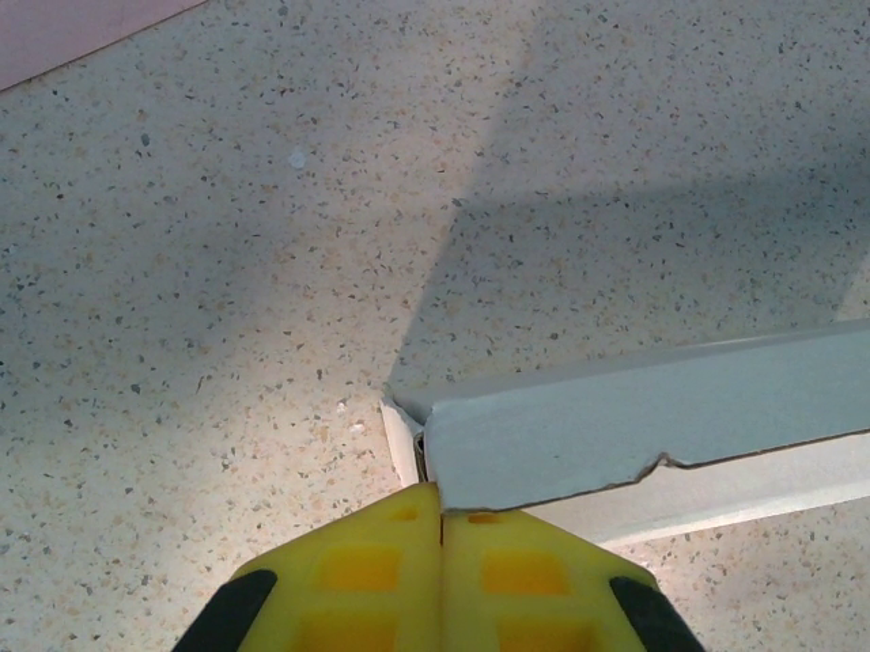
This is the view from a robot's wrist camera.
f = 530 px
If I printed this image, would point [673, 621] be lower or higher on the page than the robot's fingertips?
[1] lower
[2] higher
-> 1
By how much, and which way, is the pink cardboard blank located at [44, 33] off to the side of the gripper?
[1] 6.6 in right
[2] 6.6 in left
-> 2
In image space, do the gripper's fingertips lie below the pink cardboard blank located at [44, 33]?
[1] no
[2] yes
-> 2
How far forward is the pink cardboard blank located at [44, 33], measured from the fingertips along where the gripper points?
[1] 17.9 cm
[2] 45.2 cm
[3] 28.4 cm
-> 1
